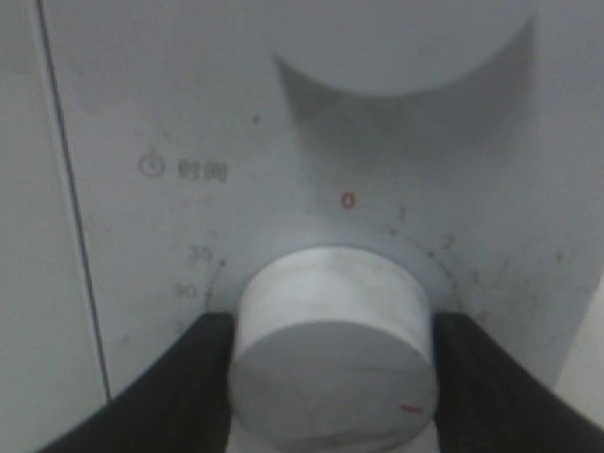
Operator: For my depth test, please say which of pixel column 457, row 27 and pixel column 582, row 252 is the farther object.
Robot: Pixel column 582, row 252 is further away.
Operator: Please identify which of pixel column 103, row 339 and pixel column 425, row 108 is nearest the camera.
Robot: The closer one is pixel column 425, row 108.
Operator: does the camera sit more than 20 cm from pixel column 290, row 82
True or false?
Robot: false
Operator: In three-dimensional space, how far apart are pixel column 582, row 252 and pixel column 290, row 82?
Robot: Close to 5.9 cm.
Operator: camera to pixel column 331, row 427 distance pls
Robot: Close to 11.6 cm.
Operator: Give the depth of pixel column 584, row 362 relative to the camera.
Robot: It's 27.0 cm away.
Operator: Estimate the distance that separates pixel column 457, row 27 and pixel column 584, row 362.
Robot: ~23.7 cm
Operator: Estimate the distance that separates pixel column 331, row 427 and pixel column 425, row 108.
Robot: Straight line: 5.8 cm.
